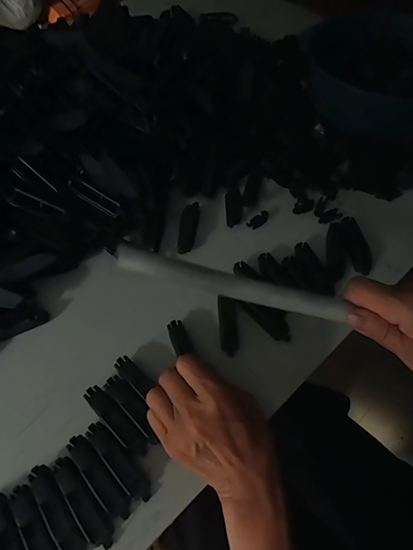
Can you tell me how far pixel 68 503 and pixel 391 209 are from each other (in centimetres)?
47.9

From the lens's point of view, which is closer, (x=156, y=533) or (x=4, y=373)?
(x=156, y=533)

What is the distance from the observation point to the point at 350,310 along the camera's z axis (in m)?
0.260

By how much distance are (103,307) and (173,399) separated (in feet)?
0.477

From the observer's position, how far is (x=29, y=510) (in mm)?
278

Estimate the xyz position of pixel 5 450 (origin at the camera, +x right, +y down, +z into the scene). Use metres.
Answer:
(-0.174, 0.153, 0.307)

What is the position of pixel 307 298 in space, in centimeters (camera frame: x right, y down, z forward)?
(7.6, 1.8, 26.6)

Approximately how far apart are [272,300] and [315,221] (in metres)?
0.220

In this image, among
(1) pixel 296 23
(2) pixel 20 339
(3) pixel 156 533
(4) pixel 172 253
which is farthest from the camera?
(1) pixel 296 23

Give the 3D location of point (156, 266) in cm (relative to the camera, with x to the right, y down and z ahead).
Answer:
(-3.7, -0.6, 26.2)

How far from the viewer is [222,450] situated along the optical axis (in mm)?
263

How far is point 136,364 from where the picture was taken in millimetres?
349

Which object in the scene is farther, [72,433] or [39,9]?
[39,9]

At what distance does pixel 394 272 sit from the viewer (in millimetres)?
407

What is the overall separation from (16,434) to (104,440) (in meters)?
0.082

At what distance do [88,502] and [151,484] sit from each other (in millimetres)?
51

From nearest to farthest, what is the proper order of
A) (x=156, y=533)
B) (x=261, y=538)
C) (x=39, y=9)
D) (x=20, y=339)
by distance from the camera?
(x=261, y=538) < (x=156, y=533) < (x=20, y=339) < (x=39, y=9)

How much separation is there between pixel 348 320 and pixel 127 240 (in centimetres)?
25.3

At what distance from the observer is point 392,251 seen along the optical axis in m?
0.430

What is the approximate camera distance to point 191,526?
0.368m

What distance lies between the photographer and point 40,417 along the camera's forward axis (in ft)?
1.052

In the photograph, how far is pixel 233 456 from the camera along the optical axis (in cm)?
26.4
